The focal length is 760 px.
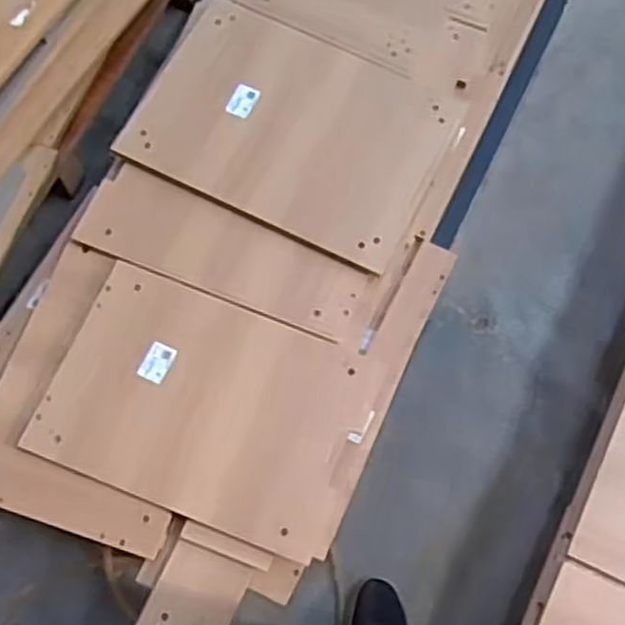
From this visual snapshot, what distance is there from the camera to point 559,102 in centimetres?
154.2

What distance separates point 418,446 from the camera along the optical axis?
1.326 meters

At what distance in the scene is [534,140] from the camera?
1.527m

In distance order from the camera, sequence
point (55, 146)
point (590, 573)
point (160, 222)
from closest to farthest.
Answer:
point (590, 573)
point (160, 222)
point (55, 146)

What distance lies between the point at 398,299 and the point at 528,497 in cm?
42.1

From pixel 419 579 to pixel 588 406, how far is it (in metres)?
0.435

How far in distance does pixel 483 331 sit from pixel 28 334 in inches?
30.78

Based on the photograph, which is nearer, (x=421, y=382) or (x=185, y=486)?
(x=185, y=486)

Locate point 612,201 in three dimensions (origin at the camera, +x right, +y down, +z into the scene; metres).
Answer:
(0.584, -0.215, 1.450)

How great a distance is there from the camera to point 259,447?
1.147 metres

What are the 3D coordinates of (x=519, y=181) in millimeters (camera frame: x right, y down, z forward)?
(416, -261, 1512)

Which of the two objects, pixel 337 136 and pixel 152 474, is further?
pixel 337 136

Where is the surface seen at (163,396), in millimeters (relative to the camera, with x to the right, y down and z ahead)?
(-225, 130, 1172)

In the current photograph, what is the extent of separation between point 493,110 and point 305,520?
81.8cm

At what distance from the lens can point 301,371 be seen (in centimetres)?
117.1

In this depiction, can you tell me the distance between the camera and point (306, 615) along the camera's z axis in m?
1.246

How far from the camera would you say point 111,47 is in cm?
148.2

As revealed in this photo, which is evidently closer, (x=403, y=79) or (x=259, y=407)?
(x=259, y=407)

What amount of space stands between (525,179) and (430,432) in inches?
21.84

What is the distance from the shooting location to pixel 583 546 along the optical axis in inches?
42.72

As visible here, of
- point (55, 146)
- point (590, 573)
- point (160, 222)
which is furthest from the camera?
point (55, 146)

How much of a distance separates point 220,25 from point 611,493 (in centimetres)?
101.4

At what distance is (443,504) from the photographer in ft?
4.253
